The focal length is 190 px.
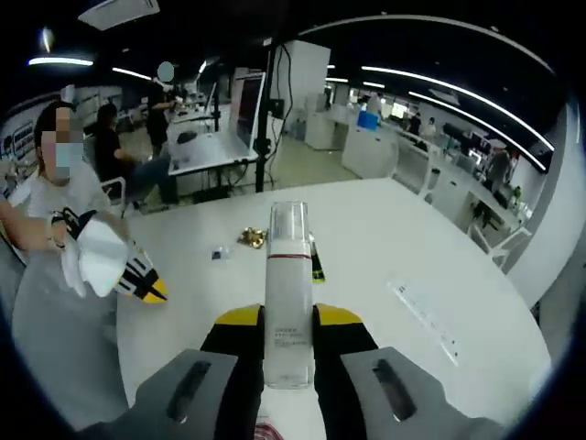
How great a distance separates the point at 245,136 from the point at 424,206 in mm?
805

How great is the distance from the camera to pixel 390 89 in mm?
3736

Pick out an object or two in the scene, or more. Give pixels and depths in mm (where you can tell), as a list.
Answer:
- tiny card [220,253]: 413 mm
- green packet [316,261]
- white tabletop [385,238]: 521 mm
- tall clear bottle [288,293]
- small gold packet [252,238]: 461 mm

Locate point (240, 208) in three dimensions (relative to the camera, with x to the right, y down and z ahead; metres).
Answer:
(-0.144, -0.037, 0.556)

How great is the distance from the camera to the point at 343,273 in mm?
409

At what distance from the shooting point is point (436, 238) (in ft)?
1.824

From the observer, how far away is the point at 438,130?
332.4 cm

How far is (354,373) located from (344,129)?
3731 mm

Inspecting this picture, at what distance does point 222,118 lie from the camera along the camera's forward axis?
54.52 inches

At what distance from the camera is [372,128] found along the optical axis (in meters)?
2.479

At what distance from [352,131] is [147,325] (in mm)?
2984

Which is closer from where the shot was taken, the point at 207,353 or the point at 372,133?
the point at 207,353

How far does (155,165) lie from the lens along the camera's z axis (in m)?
1.266

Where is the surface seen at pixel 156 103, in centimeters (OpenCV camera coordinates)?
(-148.8, -131.5, 148.2)

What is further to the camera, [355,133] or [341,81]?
[341,81]

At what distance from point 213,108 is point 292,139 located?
9.461ft

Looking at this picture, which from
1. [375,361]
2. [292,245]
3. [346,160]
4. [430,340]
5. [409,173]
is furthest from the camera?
[346,160]

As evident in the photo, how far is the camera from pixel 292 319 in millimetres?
98
